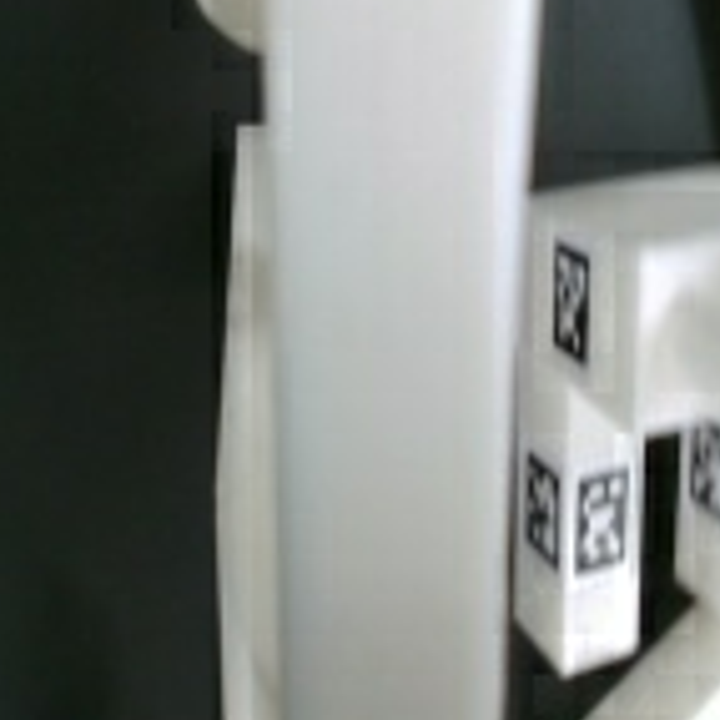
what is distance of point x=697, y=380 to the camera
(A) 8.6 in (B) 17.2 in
(A)
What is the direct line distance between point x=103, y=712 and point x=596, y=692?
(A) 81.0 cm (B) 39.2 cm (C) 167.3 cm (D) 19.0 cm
(D)
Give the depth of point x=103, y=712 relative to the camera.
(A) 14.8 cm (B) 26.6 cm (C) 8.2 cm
(B)
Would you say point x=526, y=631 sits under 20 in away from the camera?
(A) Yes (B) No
(A)
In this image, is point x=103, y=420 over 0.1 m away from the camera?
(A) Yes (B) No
(A)
